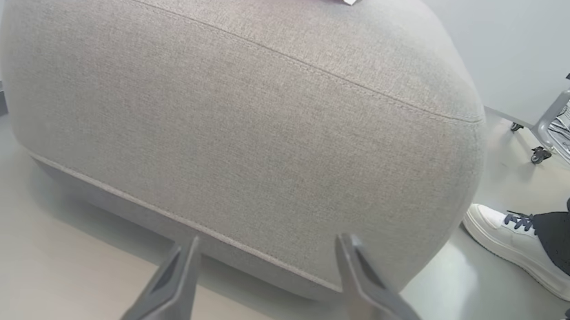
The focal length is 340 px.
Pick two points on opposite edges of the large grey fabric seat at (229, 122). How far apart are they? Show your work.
True size ~ 50.4 cm
Edge pixels: (5, 93), (480, 156)
Apparent size = sqrt((480 - 5)**2 + (156 - 93)**2) = 479 px
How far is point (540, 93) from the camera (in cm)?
116.5
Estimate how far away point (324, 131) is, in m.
0.285
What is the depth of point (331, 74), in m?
0.280
